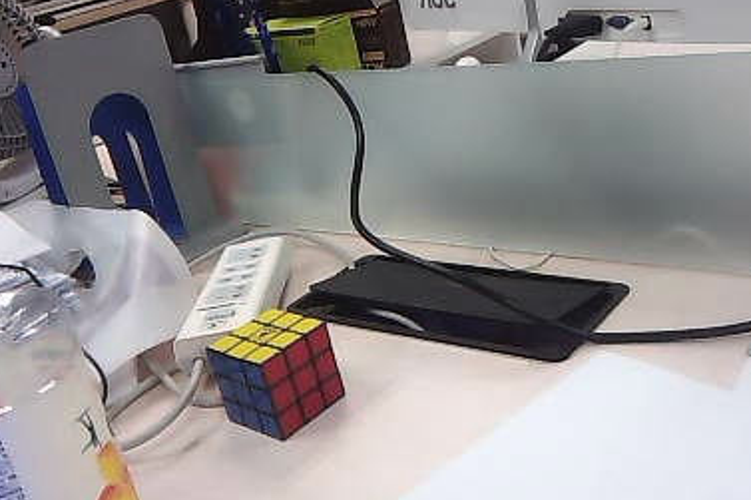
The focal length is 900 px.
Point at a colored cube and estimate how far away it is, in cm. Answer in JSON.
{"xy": [277, 375], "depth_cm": 57.0}
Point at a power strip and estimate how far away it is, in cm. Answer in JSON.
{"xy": [246, 281], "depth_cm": 73.0}
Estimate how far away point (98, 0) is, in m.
3.784
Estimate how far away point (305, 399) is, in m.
0.591
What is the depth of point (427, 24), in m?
1.032
